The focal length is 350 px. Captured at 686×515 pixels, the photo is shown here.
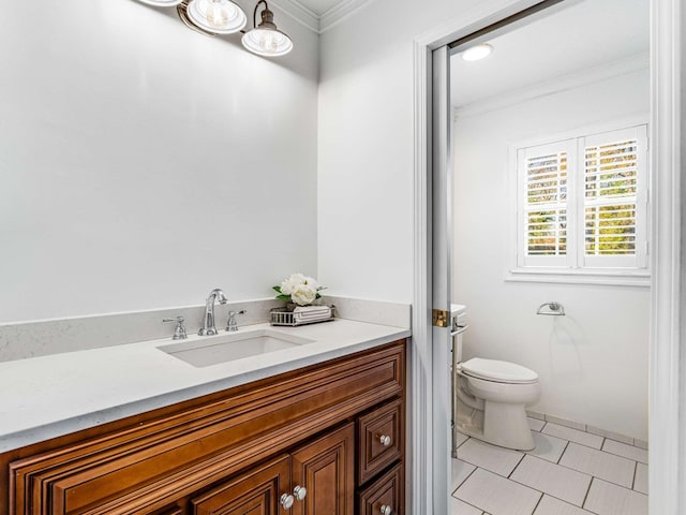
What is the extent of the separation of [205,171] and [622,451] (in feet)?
8.99

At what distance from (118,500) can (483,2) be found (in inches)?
70.7

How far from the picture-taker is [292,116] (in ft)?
5.67

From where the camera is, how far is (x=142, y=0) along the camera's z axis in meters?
1.22

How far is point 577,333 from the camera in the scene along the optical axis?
91.7 inches

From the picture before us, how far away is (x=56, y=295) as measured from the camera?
108cm

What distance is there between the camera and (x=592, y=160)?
7.54 feet

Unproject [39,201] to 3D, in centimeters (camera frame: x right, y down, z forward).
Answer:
(-92, -17, 106)

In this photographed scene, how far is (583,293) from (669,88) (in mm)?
1681

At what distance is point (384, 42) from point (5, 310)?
171cm

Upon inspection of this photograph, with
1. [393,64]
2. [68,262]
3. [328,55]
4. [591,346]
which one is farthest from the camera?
[591,346]

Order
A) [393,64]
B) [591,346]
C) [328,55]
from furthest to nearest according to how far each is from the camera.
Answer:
1. [591,346]
2. [328,55]
3. [393,64]

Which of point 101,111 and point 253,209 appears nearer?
point 101,111

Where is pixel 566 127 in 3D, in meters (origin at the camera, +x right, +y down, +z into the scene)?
(1.52, -0.88, 2.38)

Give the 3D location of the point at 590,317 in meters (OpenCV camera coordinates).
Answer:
(1.61, 0.39, 2.28)

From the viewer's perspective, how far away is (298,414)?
1.02 m

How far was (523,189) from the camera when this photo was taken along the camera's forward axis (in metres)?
2.59

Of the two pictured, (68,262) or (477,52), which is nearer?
(68,262)

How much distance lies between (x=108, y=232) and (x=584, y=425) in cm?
288

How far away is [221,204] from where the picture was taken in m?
1.46

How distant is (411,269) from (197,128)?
1.03m

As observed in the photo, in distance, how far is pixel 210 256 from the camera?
1.43 m
